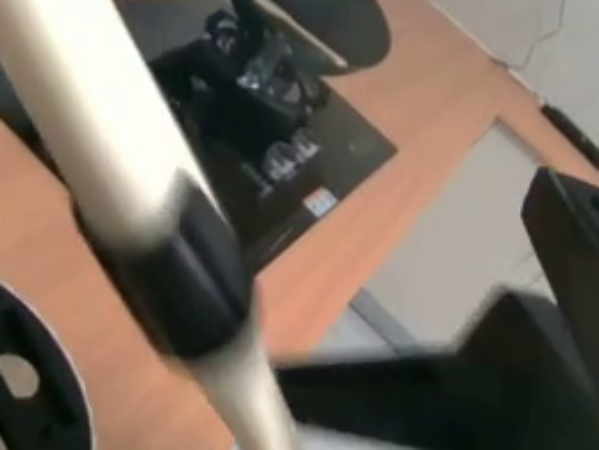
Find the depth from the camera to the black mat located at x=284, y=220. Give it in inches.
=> 30.5 in.
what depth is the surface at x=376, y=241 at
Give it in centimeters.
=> 89.7 cm.
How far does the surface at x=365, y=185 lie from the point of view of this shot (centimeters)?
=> 96.3 cm.
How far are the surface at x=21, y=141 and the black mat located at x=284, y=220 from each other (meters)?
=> 0.272 m.
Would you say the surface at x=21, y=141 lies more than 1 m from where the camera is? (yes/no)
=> No.
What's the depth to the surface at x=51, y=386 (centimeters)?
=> 26.8 cm.
